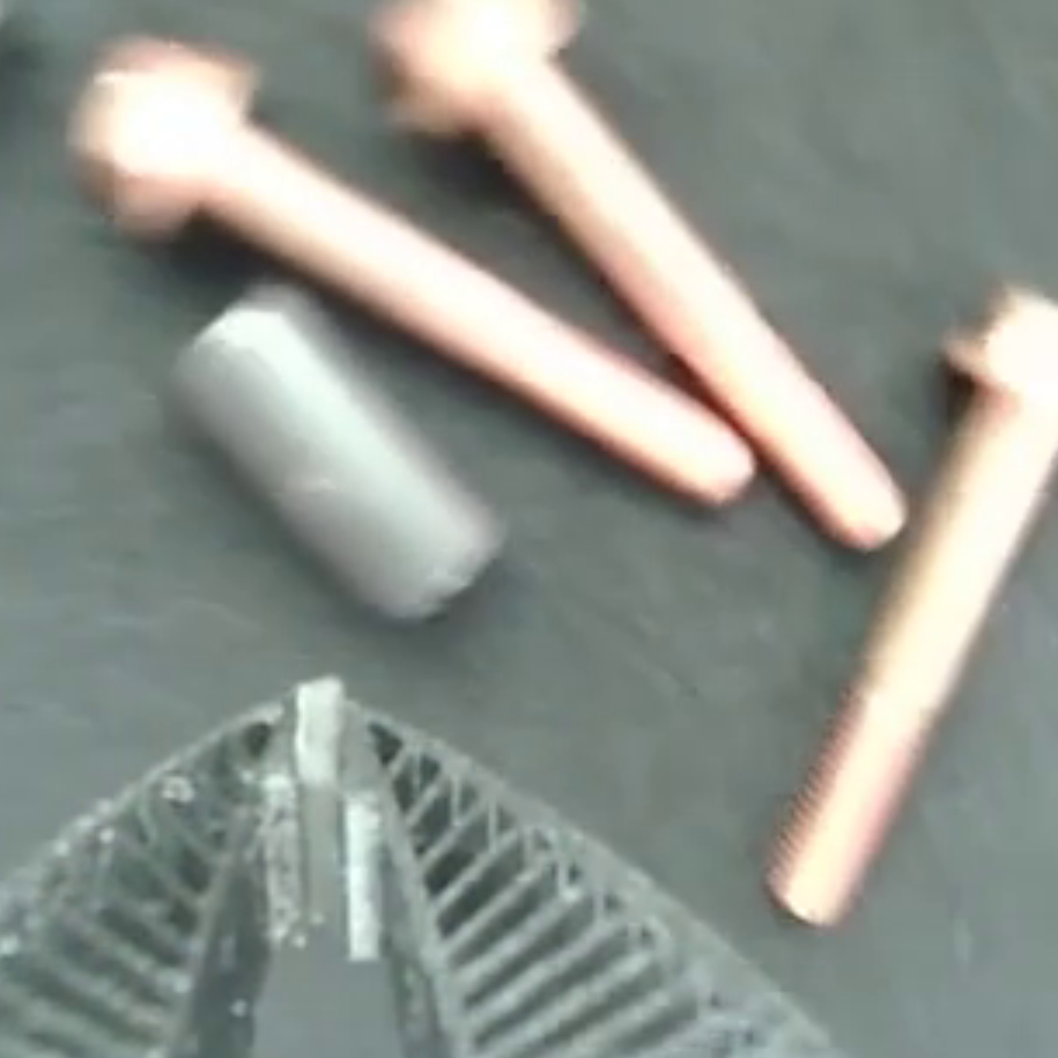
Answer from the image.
**Question:** Where in the image do you see the loose grey sleeve, and how far from the camera (in centimeters)?
**Answer:** (327, 452), 15.5 cm

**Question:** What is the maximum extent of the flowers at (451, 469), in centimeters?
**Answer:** Flowers not visible.

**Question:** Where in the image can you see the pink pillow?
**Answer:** Can't see any pink pillow.

